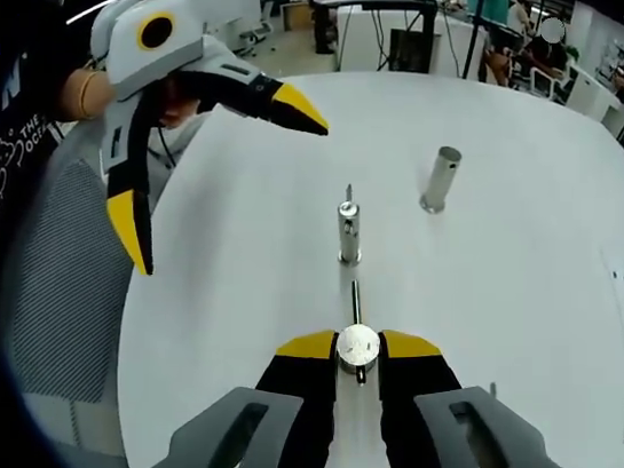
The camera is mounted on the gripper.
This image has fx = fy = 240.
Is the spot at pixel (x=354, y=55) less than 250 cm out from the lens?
yep
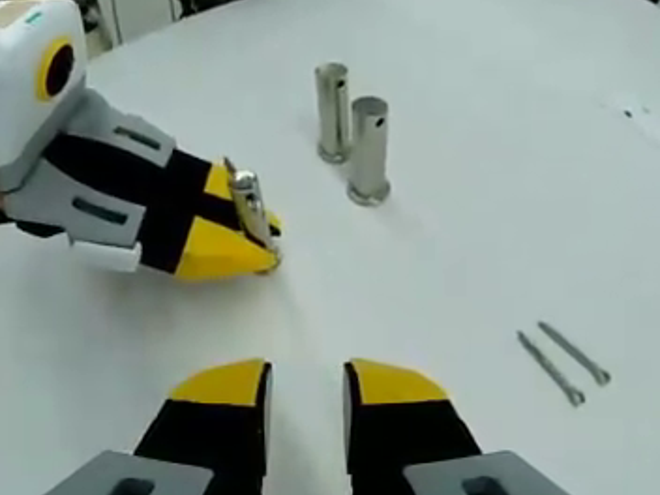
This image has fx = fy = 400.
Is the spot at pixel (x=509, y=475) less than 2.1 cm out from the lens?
nope
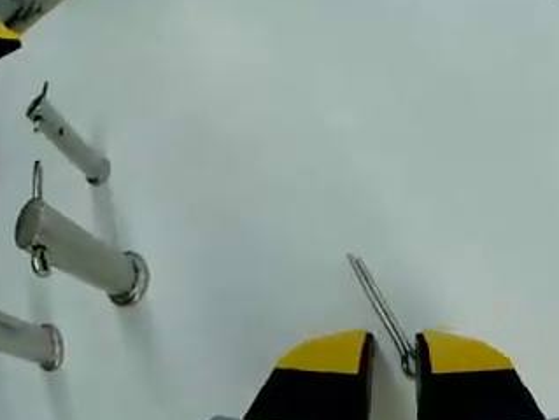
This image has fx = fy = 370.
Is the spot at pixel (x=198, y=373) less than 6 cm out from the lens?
nope
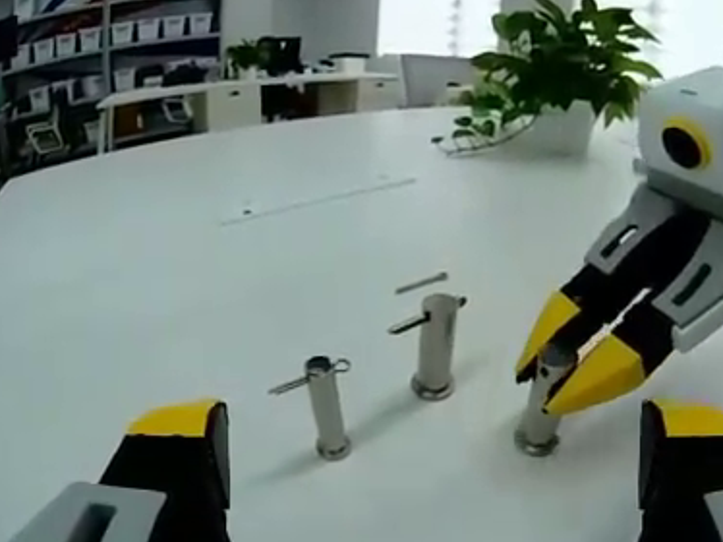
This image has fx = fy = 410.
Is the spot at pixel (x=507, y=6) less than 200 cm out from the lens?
nope
